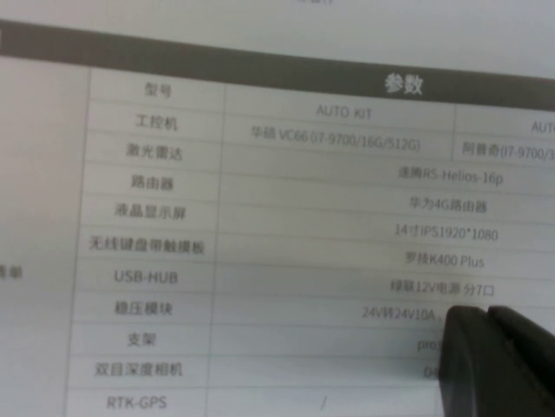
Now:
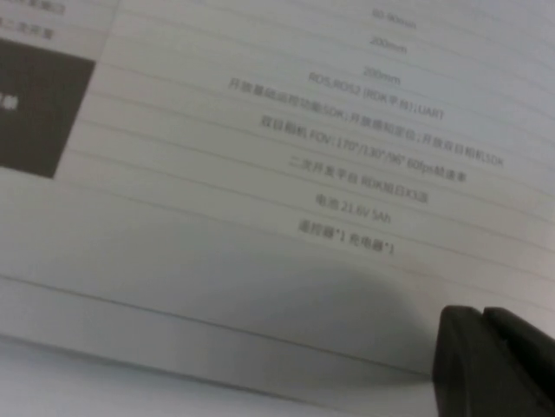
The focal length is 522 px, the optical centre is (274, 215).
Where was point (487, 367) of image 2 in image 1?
on the gripper
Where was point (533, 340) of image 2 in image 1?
on the gripper
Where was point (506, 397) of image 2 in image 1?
on the gripper
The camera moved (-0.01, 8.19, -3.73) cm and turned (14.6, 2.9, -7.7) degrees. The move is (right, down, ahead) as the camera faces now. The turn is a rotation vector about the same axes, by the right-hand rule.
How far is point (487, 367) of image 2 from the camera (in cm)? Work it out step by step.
Match in image 1: it moves with the camera, so can't triangulate
Depth ≈ 8.6 cm
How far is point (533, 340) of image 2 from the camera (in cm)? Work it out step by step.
Match in image 1: it moves with the camera, so can't triangulate
Depth ≈ 9.4 cm
